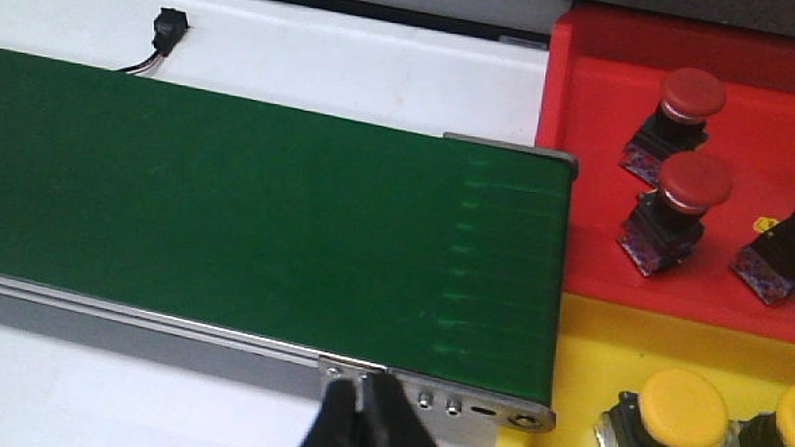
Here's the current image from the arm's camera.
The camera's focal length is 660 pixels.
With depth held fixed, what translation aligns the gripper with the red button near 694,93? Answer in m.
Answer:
right by 0.194 meters; up by 0.017 meters
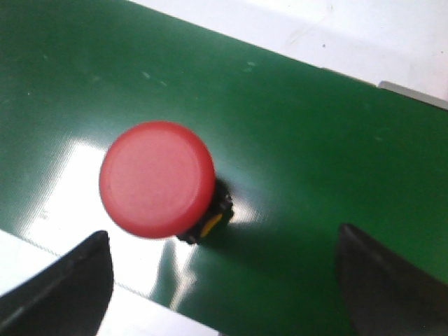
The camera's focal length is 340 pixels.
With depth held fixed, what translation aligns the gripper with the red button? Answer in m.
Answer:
left by 0.023 meters; up by 0.029 meters
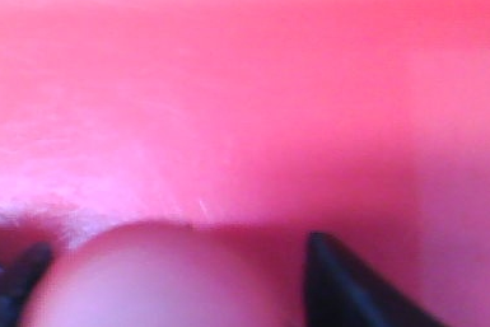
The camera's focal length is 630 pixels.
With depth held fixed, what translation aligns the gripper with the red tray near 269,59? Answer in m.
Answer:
right by 0.022 meters; up by 0.026 meters
